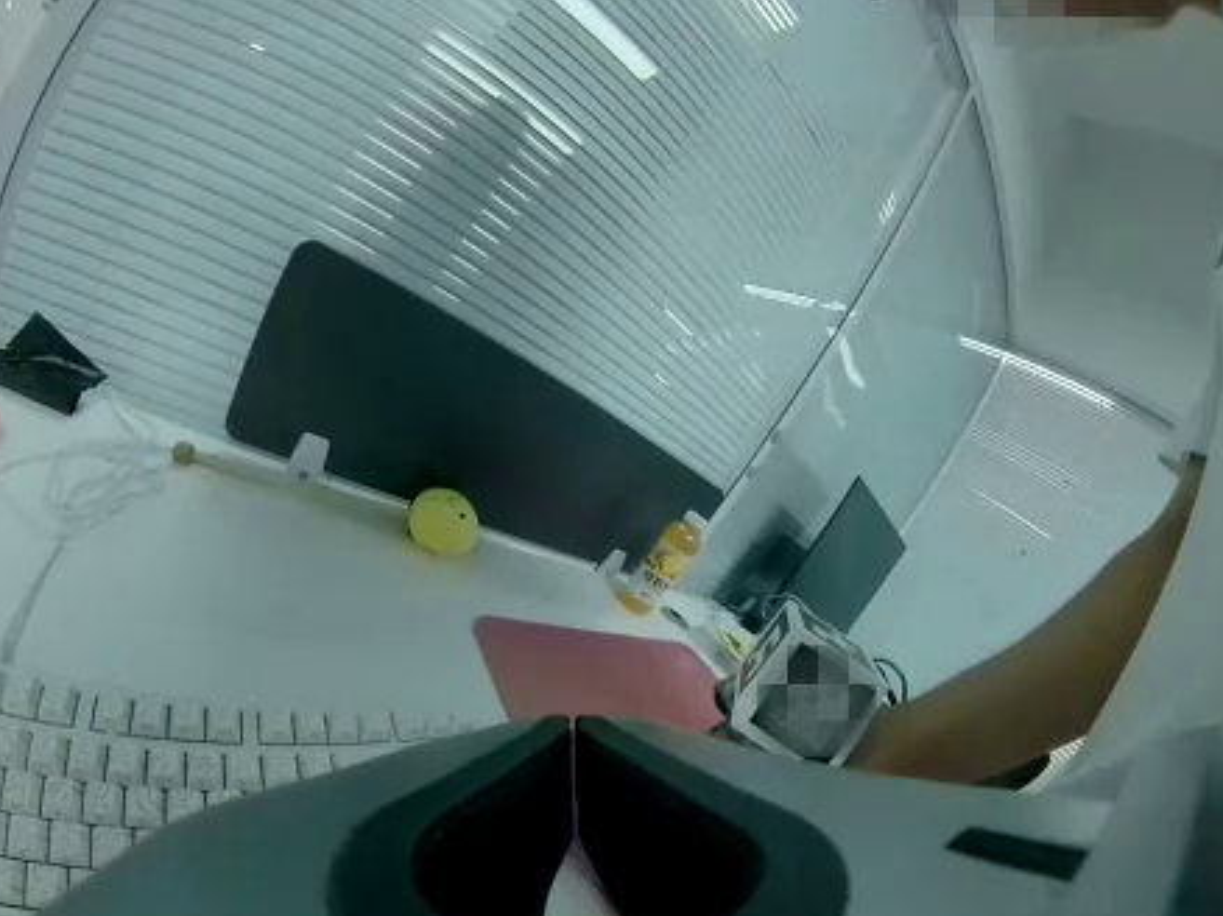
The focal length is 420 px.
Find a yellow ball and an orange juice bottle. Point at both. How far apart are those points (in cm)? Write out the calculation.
Yellow ball: pixel (442, 523), depth ≈ 47.5 cm
Orange juice bottle: pixel (665, 562), depth ≈ 67.0 cm
Difference in the image plane ≈ 30.9 cm
Depth difference = 67.0 - 47.5 = 19.5 cm
Straight-line distance = √(difference in the image plane² + depth difference²) = √(30.9² + 19.5²) = 36.5 cm
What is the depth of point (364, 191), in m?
0.35
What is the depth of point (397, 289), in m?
0.40
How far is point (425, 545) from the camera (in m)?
0.48
